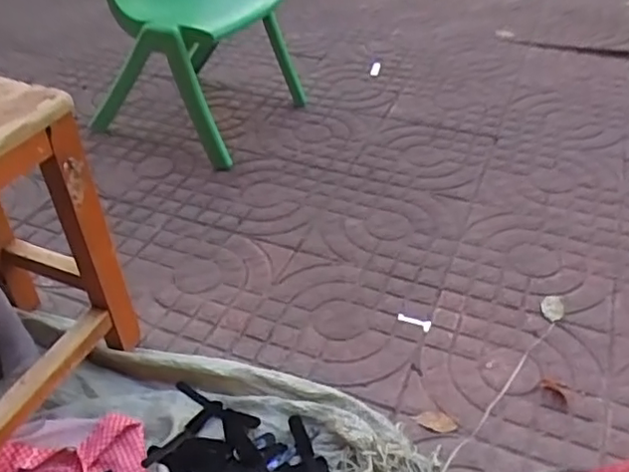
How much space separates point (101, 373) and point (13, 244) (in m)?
0.211

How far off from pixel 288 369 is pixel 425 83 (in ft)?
2.713

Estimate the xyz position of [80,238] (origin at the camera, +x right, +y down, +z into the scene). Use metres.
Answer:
(-0.277, 0.003, 0.728)

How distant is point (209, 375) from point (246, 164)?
1.600ft

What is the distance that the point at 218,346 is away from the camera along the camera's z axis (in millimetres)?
873

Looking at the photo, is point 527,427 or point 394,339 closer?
point 527,427

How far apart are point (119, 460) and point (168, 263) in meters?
0.345

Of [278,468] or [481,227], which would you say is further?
[481,227]

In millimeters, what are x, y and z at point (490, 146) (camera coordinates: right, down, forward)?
(341, -173, 1234)

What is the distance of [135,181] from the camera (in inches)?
46.45

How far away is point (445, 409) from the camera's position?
79.6 cm

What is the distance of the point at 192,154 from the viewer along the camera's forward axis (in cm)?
118.6

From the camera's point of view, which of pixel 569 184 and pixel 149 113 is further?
pixel 149 113

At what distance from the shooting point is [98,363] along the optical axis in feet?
2.727

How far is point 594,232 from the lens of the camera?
1059 mm

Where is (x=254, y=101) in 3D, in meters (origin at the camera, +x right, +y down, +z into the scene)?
(-0.130, -0.291, 1.347)

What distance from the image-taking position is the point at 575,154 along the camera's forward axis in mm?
1220

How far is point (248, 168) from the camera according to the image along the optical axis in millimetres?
1166

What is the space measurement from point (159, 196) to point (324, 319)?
1.348ft

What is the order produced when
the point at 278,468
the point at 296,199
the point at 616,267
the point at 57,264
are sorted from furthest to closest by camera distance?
the point at 296,199 → the point at 616,267 → the point at 57,264 → the point at 278,468

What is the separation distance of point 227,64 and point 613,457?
1094 millimetres

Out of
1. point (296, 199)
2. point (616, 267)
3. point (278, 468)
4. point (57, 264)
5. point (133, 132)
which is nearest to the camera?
point (278, 468)

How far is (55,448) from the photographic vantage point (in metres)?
0.724
